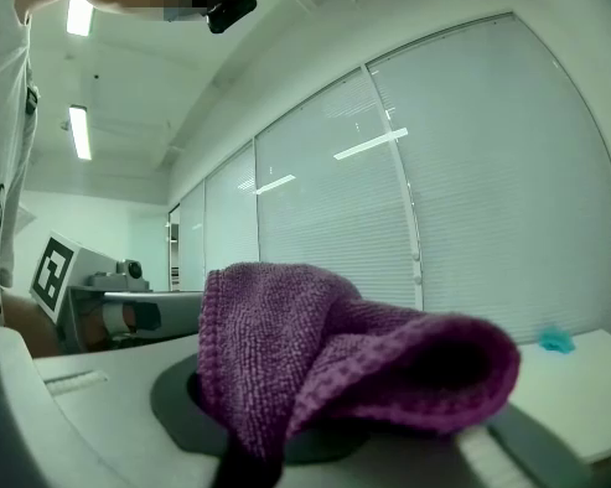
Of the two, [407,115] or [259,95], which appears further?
[259,95]

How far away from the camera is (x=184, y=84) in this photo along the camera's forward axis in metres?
1.607

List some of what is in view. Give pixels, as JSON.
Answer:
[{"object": "cloth", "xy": [343, 353]}]

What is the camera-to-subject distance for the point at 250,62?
64.69 inches

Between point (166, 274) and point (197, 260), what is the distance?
1.820m

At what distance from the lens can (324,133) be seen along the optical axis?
3.831 ft

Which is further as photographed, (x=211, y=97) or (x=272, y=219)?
(x=211, y=97)

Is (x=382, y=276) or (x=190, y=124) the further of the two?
(x=190, y=124)

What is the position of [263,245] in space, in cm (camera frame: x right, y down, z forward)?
(-34.8, 1.7, 152.3)

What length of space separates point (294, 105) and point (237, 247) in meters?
1.379

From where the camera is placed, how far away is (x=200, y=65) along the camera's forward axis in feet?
4.653

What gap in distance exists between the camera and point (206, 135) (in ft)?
7.547

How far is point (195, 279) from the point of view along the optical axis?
7.913ft

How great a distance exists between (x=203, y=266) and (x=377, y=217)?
2166 mm

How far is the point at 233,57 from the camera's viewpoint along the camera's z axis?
151.4 cm

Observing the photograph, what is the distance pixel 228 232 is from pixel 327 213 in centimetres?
118.1

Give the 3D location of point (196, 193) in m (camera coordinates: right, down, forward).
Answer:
(-1.650, -0.759, 2.486)

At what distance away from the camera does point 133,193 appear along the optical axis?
2865 millimetres
